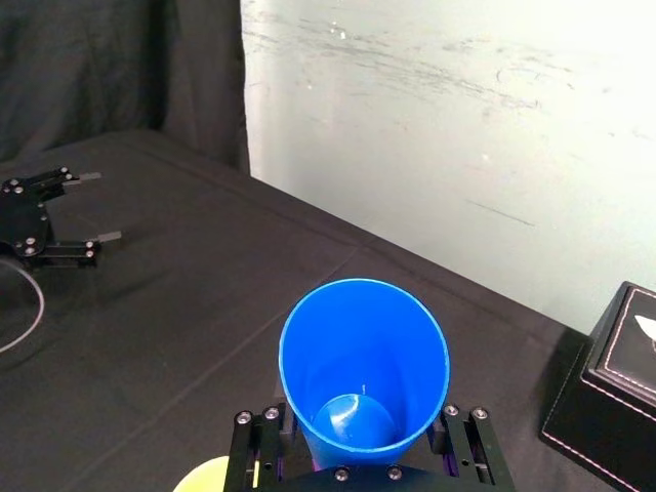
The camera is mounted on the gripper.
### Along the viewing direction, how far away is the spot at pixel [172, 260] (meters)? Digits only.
0.497

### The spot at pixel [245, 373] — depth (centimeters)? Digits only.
37.4

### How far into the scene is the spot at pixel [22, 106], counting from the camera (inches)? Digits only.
26.7

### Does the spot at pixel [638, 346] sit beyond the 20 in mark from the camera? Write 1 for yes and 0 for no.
0

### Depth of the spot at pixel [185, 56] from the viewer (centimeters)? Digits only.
81.8

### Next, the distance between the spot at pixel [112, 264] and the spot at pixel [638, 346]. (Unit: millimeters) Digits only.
529

